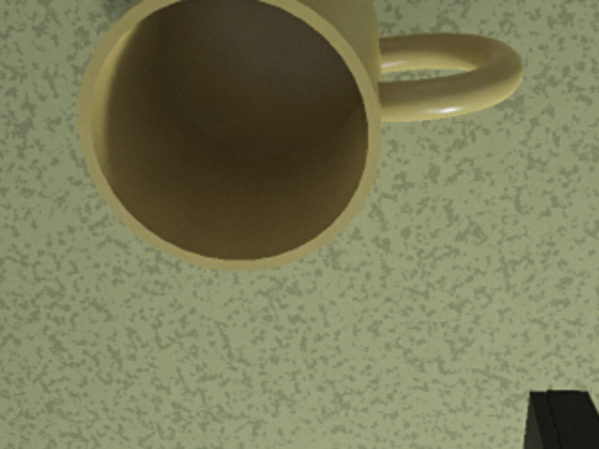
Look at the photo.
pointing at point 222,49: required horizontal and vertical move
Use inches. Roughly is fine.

1 in to the left, 0 in up.

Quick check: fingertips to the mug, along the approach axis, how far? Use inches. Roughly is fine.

Around 7 in.

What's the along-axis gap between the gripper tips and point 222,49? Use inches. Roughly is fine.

Around 7 in.

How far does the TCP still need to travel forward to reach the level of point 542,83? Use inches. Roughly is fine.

Around 7 in.

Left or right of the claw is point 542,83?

Right.

